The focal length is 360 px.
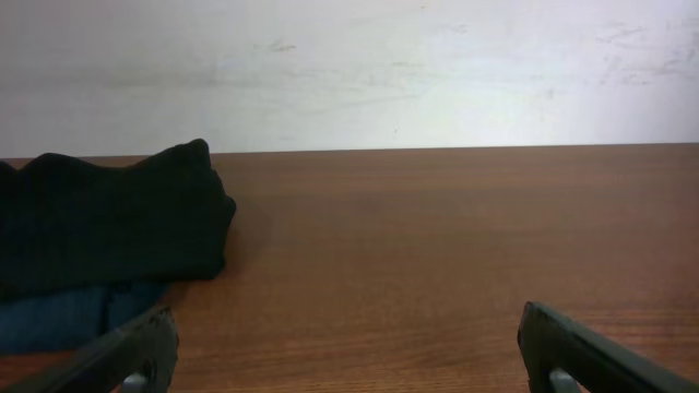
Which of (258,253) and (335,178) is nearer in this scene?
(258,253)

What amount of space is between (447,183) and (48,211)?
0.477 meters

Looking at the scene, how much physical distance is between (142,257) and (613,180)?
636 millimetres

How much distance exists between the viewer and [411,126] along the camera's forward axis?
2.026ft

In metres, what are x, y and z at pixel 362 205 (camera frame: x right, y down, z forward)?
(0.015, 0.011, 0.469)

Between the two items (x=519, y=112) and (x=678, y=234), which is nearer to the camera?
(x=678, y=234)

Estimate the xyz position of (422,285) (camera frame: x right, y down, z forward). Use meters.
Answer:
(0.069, 0.086, 0.345)

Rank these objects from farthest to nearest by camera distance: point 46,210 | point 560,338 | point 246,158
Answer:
point 246,158, point 46,210, point 560,338

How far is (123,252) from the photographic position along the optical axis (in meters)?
0.308

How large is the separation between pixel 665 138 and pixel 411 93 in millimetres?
513

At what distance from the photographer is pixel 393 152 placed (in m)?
0.619

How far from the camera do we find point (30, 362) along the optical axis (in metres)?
0.267

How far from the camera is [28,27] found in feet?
1.623

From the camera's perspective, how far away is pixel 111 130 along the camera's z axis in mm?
573

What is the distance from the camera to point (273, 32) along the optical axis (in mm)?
529

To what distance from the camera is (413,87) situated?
588mm

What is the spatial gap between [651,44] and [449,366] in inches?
25.91

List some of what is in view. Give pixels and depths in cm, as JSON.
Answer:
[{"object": "navy garment", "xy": [55, 317], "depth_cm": 25.8}]
